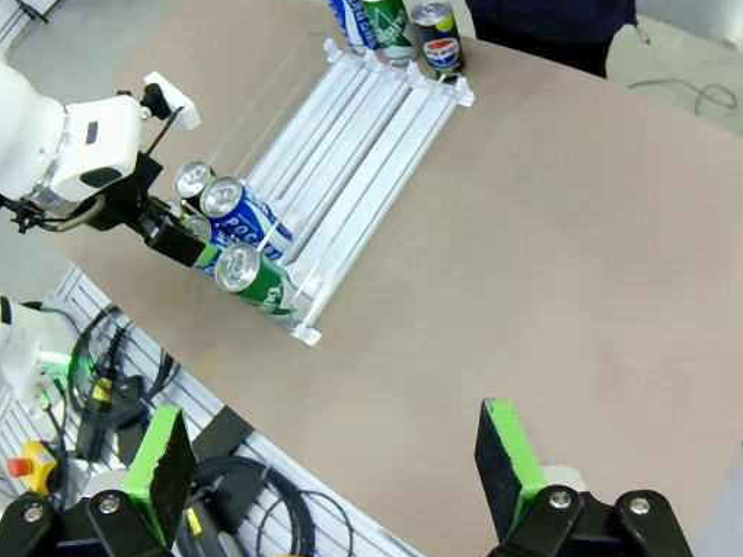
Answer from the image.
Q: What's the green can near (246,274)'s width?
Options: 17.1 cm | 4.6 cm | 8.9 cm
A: 4.6 cm
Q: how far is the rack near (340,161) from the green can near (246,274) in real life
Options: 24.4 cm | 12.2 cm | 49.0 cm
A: 24.4 cm
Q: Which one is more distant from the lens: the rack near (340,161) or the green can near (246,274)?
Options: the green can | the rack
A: the rack
